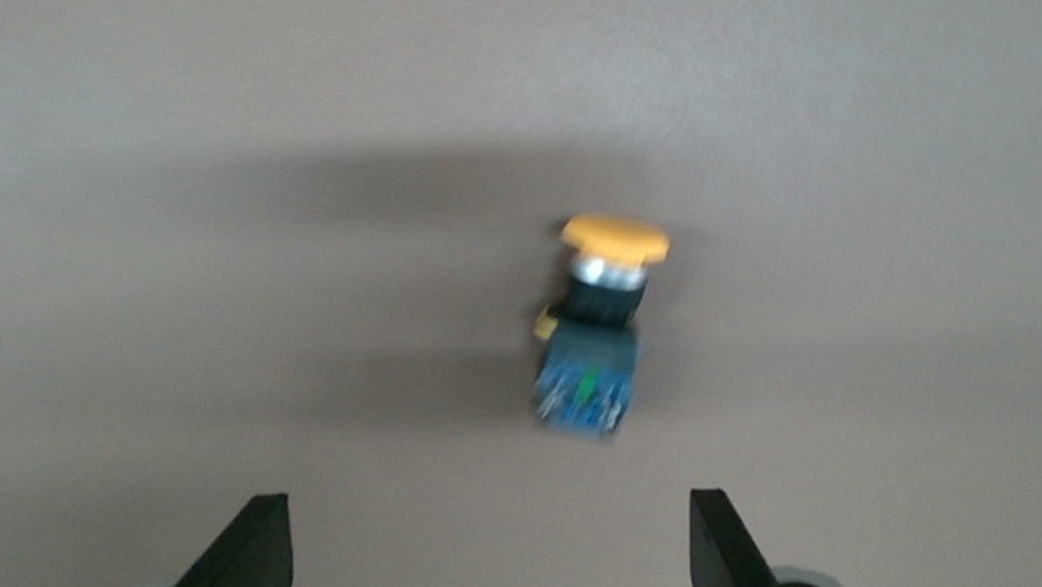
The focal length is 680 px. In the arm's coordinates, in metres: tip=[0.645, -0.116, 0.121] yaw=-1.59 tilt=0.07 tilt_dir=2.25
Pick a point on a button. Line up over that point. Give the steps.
Button: at (598, 333)
Spot straight below the gripper: (521, 353)
Gap right in the picture ≈ 0.031 m
Gap up in the picture ≈ 0.015 m
Picture right, in the arm's axes = (cos(yaw), sin(yaw)) = (cos(-1.59), sin(-1.59)) = (-0.019, -1.000)
Picture up, in the arm's axes = (-sin(yaw), cos(yaw)) = (1.000, -0.019)
Move = gap right · picture right + gap up · picture up = 0.031 · (-0.019, -1.000) + 0.015 · (1.000, -0.019) = (0.014, -0.031) m
New position = tip + move = (0.645, -0.116) + (0.014, -0.031) = (0.659, -0.147) m
Distance to move = √(0.014² + (-0.031)²) = 0.034 m
Lined up to begin with (within 0.02 m)? 0.034 ≥ 0.02, so no
